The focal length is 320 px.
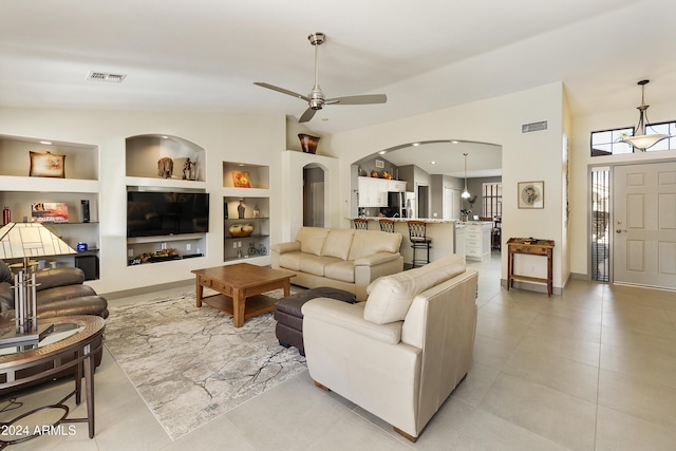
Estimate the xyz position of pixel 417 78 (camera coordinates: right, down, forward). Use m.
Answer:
(1.21, -2.23, 4.80)

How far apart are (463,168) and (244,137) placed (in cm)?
734

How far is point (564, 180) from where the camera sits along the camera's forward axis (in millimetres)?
4875

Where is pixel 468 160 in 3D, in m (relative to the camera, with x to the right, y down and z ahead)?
(3.98, -2.00, 9.63)

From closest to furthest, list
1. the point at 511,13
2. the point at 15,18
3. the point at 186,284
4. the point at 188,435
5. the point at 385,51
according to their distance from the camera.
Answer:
the point at 188,435 → the point at 15,18 → the point at 511,13 → the point at 385,51 → the point at 186,284

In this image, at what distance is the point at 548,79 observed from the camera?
14.7 ft

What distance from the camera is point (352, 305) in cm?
223

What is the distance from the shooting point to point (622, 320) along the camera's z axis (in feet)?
12.1

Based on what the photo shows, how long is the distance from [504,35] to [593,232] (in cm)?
414

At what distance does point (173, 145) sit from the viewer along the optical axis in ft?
18.6

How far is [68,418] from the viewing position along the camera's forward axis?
1.88 meters

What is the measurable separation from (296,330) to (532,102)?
187 inches

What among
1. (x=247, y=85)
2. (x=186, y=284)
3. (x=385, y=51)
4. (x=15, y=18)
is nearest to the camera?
(x=15, y=18)

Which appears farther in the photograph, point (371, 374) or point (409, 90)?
point (409, 90)

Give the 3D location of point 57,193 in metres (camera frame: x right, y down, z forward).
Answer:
(-3.97, -0.45, 4.47)

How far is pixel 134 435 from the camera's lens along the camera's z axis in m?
1.86

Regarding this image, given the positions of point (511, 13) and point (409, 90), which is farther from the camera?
point (409, 90)

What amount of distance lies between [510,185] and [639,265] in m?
2.61

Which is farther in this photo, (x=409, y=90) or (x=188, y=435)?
(x=409, y=90)

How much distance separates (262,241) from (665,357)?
6.06 m

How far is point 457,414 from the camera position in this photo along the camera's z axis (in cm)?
204

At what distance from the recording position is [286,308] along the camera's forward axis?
9.48 feet

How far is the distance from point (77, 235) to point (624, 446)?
20.3 ft
